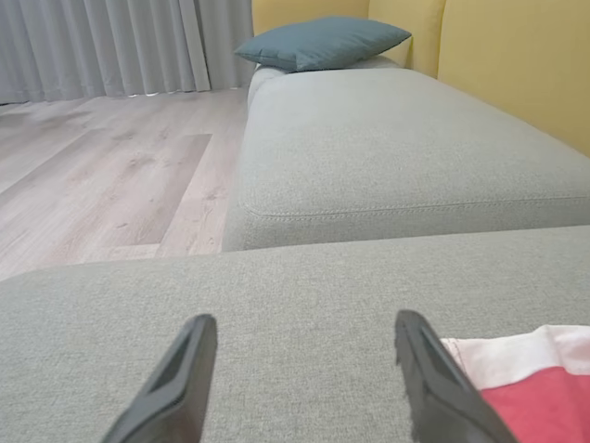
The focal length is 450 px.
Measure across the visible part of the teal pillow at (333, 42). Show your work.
Real size ≈ 64.1 cm
Edges: (236, 50), (407, 37)
Size in pixels = √((407 - 236)² + (50 - 37)²) = 171 px
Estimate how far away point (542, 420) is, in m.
0.203
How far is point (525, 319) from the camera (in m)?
0.287
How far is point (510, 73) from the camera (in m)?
0.988
